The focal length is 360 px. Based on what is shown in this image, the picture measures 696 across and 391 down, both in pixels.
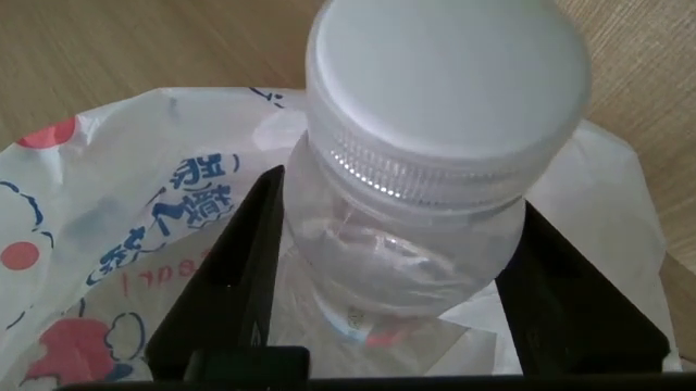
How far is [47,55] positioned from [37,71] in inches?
0.63

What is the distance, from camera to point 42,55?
274mm

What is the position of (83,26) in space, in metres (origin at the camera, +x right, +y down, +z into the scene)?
(-0.216, -0.137, 0.289)

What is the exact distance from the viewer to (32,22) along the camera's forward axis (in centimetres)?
29.0

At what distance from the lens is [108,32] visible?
287mm

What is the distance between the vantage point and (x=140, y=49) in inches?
10.98

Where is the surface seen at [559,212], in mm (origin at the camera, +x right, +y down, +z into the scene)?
(117, 10, 196)

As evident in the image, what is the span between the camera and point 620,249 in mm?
183

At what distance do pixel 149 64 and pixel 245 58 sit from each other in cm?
7.3

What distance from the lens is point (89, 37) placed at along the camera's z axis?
11.17 inches

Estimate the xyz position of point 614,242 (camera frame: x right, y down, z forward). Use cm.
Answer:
(13.8, 2.5, 18.4)

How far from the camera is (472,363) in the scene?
197 mm

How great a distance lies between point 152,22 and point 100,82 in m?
0.070

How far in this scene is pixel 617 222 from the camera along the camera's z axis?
0.595 feet

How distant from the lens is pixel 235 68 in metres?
0.272
